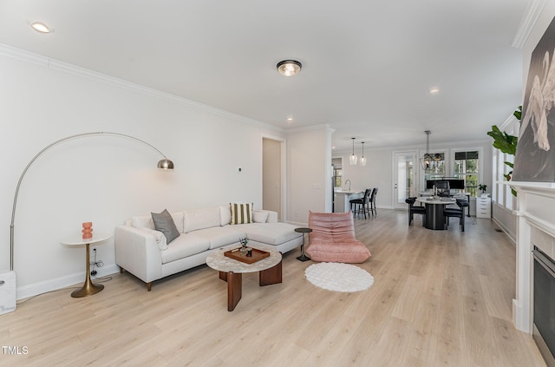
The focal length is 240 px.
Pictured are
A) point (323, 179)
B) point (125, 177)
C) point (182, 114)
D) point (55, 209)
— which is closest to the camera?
point (55, 209)

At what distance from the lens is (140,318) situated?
2.28m

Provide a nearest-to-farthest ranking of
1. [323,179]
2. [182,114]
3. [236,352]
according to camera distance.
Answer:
[236,352] < [182,114] < [323,179]

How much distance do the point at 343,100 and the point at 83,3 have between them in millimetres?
3549

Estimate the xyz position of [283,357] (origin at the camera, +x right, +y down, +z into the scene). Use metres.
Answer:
(0.04, 1.31, 1.77)

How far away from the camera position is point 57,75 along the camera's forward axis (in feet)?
9.46

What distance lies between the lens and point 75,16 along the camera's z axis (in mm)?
2062

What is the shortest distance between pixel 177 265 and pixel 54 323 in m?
1.19

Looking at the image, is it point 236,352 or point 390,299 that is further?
point 390,299

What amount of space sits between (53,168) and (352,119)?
5275mm

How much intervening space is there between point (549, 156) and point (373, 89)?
252 centimetres

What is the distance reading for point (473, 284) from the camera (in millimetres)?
2986

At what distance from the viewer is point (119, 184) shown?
3.40 meters

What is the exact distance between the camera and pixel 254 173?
5617 mm

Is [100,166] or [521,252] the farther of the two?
[100,166]

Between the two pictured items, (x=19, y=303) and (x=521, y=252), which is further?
(x=19, y=303)

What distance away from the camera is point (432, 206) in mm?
6152

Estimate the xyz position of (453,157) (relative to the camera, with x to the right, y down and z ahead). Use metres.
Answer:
(6.41, -0.95, 8.59)

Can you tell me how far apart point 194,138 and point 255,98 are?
1.34 metres

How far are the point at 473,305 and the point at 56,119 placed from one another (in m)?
5.20

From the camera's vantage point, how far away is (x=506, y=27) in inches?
85.4

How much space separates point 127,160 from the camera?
11.4ft

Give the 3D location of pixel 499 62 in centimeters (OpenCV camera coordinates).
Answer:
(266, -144, 282)
